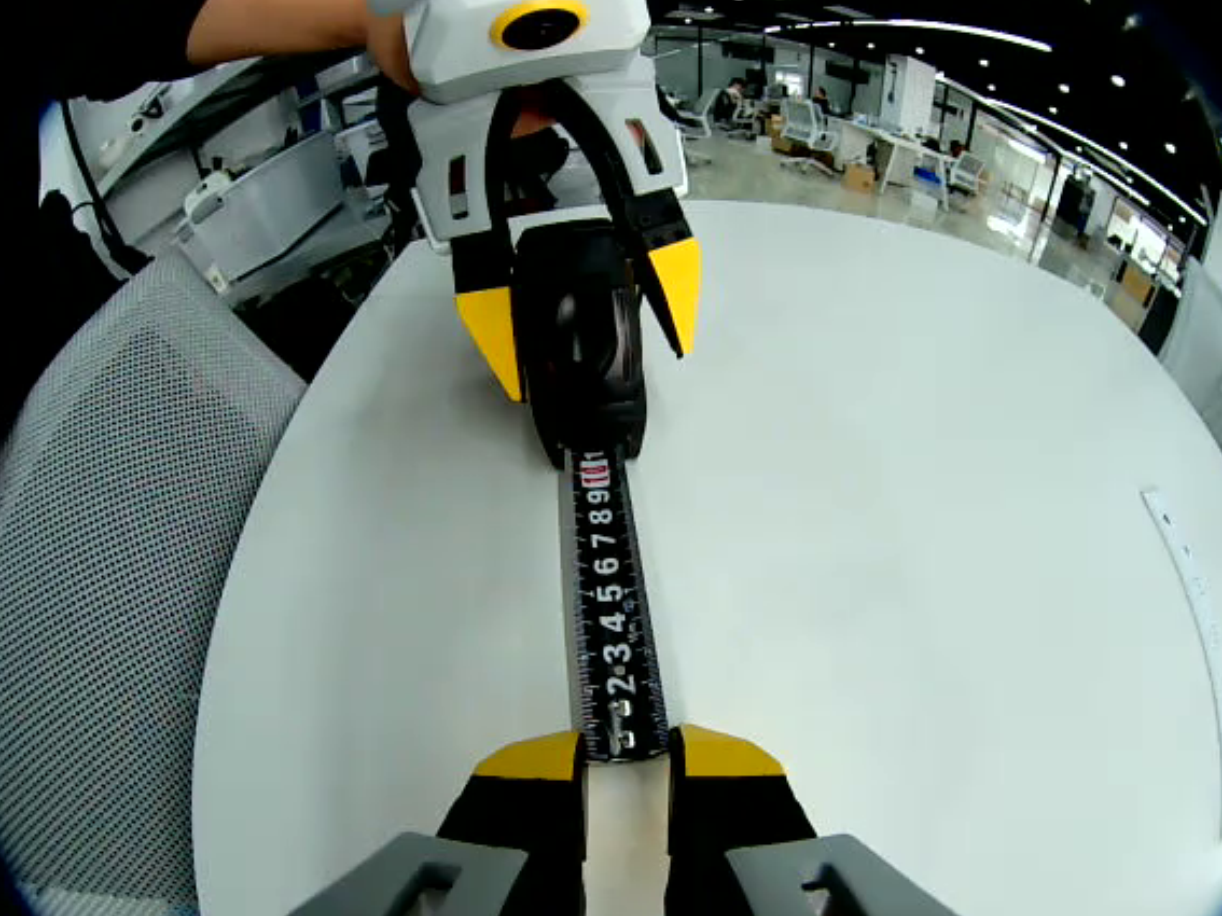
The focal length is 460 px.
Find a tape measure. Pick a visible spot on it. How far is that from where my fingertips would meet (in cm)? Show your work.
Where the fingertips would meet: at (641, 713), depth ≈ 12.5 cm
Tape measure: at (621, 716), depth ≈ 11.7 cm
Forward = object depth - fingertip depth = 11.7 - 12.5 = -0.8 cm
Right of the fingertips ≈ -0.6 cm
Down from the fingertips ≈ -0.3 cm
Straight-line distance = sqrt(forward^2 + right^2 + down^2) = sqrt((-0.8)^2 + (-0.6)^2 + (-0.3)^2) = 1.0 cm
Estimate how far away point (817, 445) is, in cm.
18.4
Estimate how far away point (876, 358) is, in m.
0.219
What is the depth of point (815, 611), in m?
0.142
